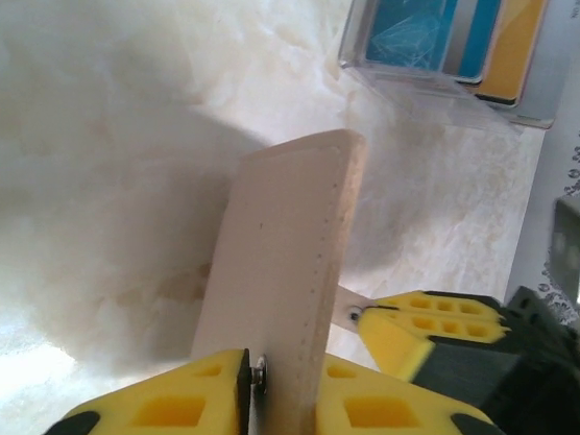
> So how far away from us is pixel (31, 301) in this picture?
Roughly 120 mm.
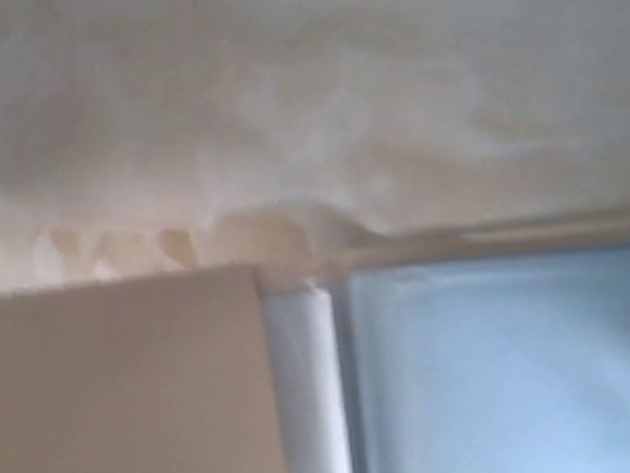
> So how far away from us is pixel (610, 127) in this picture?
Roughly 144 mm.
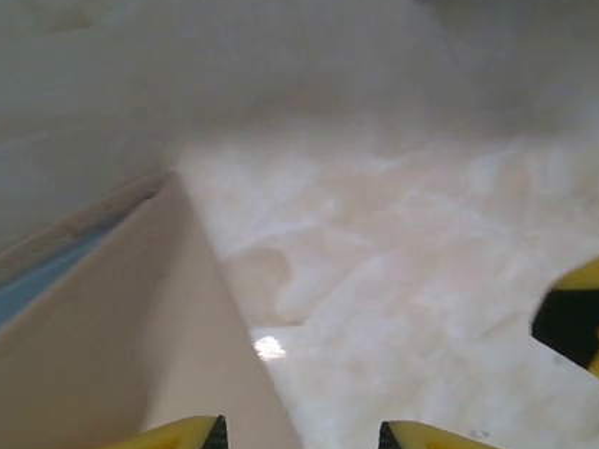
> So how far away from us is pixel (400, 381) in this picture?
Roughly 192 mm.
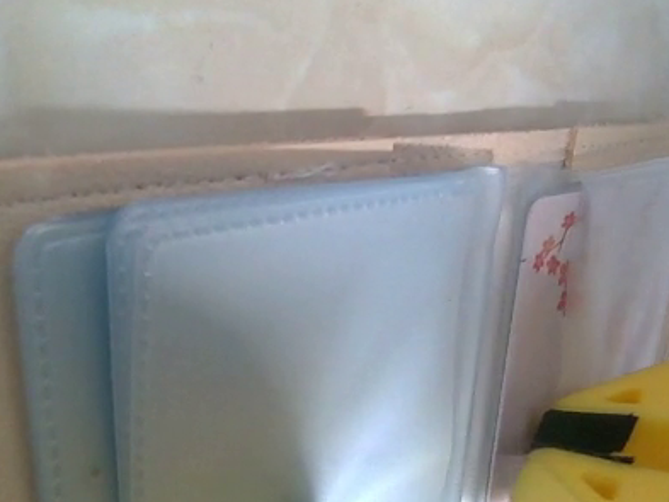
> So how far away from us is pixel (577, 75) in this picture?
Roughly 123 mm.
